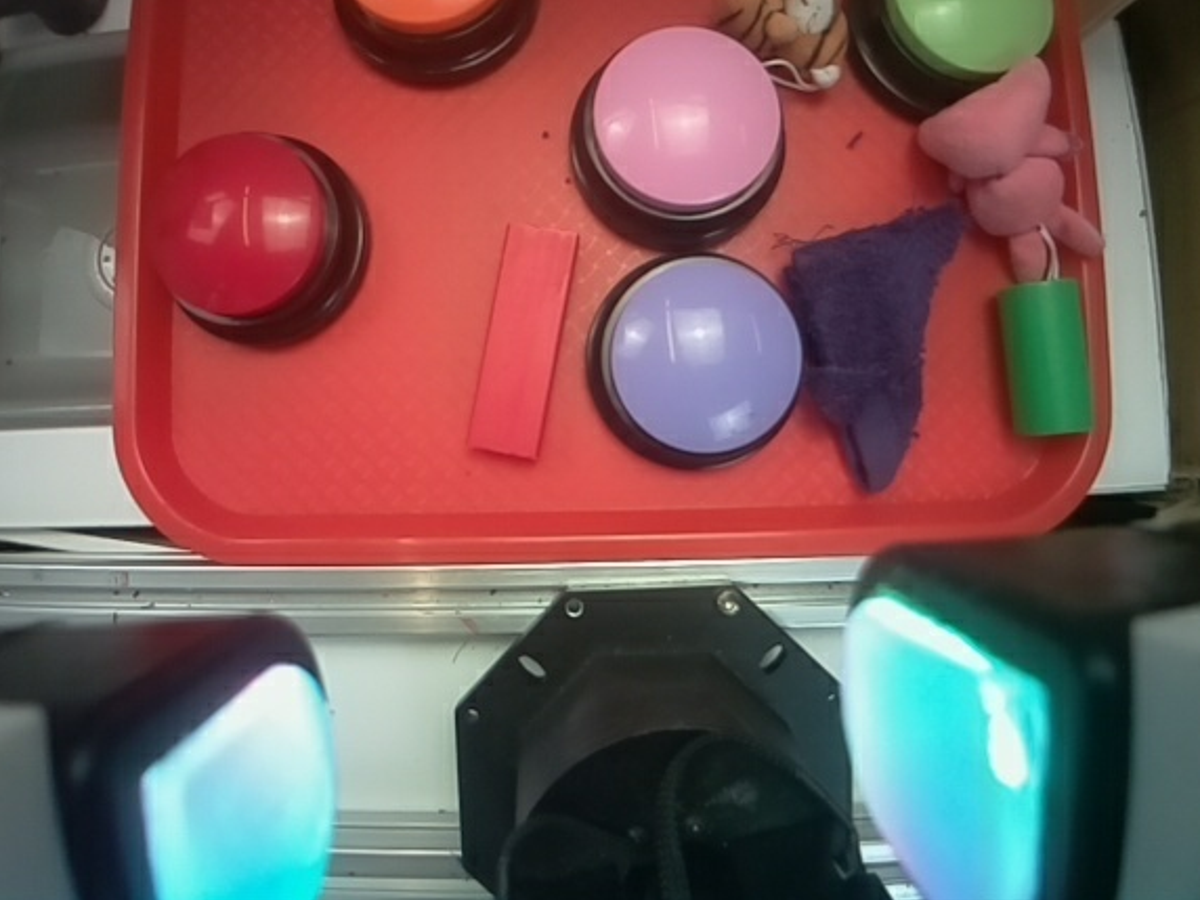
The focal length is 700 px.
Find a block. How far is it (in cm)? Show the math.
Pixel: (529, 338)
Endpoints: (501, 453), (542, 230)
Span in pixels = √((542 - 501)² + (453 - 230)²) = 227 px
Physical span ≈ 8.9 cm
Distance = focal length × physical span / span in pixels = 700 × 8.9 / 227 = 27.4 cm
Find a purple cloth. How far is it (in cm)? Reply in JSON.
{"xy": [871, 328], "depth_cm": 26.9}
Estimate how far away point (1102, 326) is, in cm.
27.9
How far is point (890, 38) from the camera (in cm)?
26.5
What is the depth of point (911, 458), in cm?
28.5
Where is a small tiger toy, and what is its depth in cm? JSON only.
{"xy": [789, 7], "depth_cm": 26.3}
